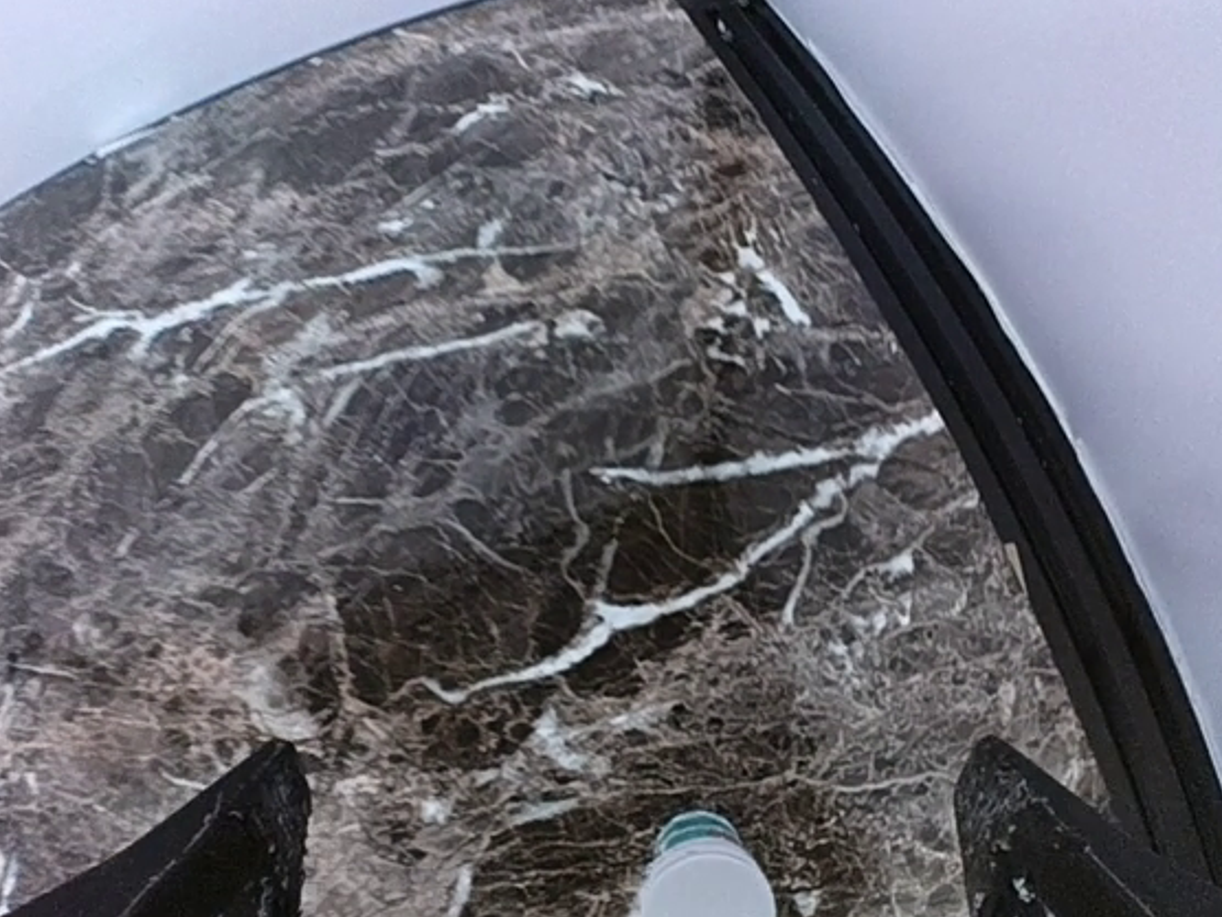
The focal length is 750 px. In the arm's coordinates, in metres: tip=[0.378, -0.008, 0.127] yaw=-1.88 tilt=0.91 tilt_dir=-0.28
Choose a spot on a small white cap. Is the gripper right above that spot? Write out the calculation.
Small white cap: at (706, 891)
Spot straight below the gripper: (650, 776)
Error right in the image ≈ 0.011 m
Error up in the image ≈ -0.019 m
Image right, in the arm's axes = (cos(yaw), sin(yaw)) = (cos(-1.88), sin(-1.88)) = (-0.304, -0.953)
Image up, in the arm's axes = (-sin(yaw), cos(yaw)) = (0.953, -0.304)
Move = error right * image right + error up * image up = 0.011 * (-0.304, -0.953) + (-0.019) * (0.953, -0.304) = (-0.021, -0.005) m
Goal = tip + move = (0.378, -0.008) + (-0.021, -0.005) = (0.357, -0.013) m
Length of the move = sqrt((-0.021)^2 + (-0.005)^2) = 0.022 m
Lined up (within 0.02 m)? 0.022 >= 0.02, so no
